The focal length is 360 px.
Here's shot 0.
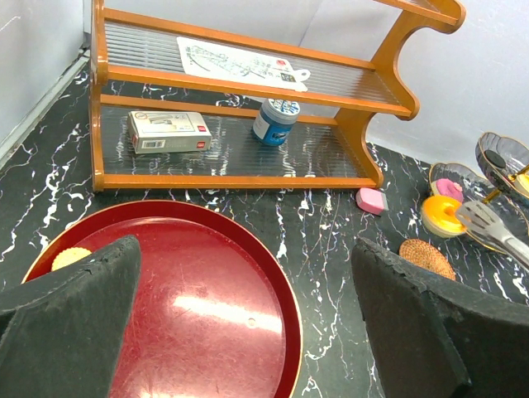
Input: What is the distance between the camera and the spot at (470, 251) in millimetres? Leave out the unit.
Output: 682
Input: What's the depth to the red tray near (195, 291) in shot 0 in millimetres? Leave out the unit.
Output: 423
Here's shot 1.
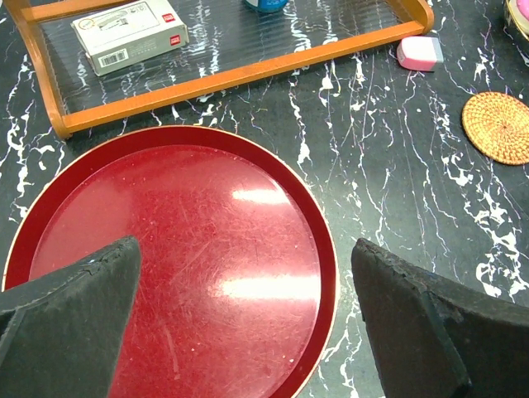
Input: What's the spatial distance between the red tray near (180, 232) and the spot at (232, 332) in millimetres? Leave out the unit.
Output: 110
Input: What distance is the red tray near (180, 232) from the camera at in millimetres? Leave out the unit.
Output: 358
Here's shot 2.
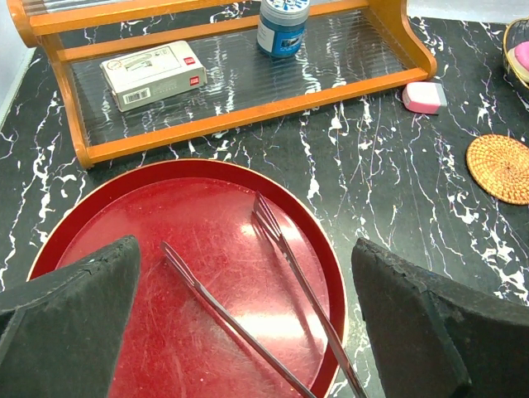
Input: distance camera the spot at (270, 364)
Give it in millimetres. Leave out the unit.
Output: 330
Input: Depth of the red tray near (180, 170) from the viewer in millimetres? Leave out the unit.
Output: 407
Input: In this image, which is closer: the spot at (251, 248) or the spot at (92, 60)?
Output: spot at (251, 248)
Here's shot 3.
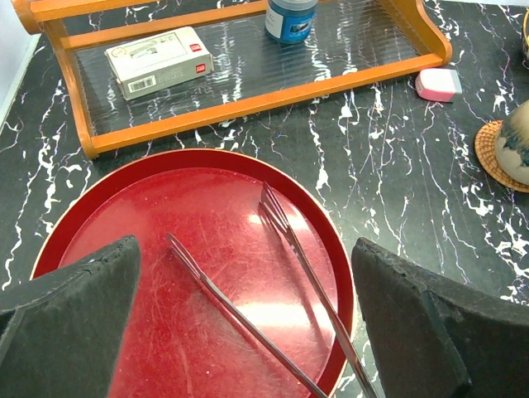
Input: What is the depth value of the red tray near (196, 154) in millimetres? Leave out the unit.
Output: 397
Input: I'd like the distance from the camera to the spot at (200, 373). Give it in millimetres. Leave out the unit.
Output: 316
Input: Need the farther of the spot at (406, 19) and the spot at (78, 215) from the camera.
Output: spot at (406, 19)
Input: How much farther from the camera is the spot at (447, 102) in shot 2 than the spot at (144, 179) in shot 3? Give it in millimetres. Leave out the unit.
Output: 133
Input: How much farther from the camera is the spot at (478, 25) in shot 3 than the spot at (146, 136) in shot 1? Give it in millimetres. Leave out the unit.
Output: 201
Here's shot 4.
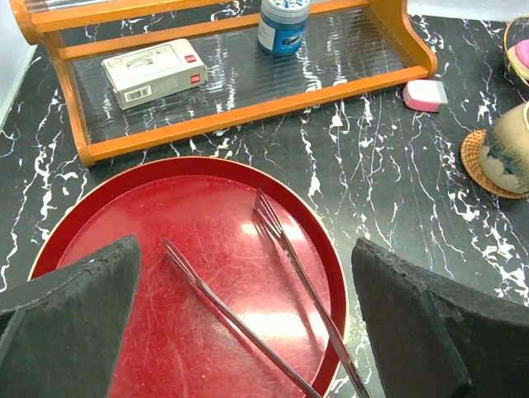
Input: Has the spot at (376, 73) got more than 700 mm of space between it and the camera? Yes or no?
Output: No.
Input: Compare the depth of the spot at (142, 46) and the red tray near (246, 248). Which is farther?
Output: spot at (142, 46)
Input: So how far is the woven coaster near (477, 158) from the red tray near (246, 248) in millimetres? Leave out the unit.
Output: 330
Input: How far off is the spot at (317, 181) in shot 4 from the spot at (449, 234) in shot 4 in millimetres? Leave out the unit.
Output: 165
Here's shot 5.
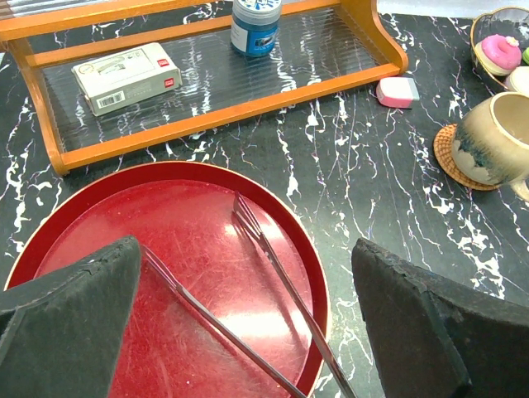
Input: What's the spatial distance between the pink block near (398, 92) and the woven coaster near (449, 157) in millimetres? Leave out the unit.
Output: 112
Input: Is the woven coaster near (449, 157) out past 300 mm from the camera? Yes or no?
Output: Yes.
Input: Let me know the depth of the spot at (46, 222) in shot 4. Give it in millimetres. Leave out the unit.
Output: 371
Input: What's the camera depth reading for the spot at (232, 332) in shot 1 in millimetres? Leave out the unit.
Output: 328
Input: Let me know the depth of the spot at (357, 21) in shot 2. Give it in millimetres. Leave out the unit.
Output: 591
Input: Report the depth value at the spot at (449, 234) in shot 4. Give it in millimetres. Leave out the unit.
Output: 424
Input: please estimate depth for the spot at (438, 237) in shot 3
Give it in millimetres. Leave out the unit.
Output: 403
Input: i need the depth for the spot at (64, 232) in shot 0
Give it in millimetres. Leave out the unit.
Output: 379
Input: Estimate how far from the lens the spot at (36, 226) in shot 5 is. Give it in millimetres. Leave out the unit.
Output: 367
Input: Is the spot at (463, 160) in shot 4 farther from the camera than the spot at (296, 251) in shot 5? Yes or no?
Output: Yes.
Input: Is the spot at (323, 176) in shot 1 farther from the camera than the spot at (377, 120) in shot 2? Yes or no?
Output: No.
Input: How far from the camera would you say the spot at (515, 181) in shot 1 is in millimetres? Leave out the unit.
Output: 437
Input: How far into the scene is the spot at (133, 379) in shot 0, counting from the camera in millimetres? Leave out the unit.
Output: 340
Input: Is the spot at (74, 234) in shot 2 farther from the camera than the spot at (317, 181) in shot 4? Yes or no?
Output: No.
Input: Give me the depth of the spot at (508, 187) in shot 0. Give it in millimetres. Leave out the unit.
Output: 617
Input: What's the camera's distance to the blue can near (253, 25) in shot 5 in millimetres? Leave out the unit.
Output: 467
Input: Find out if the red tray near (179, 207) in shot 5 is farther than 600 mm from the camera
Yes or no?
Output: No.
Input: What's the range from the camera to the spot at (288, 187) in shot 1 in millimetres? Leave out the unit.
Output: 385
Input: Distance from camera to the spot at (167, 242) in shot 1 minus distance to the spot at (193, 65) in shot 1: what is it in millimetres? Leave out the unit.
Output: -89
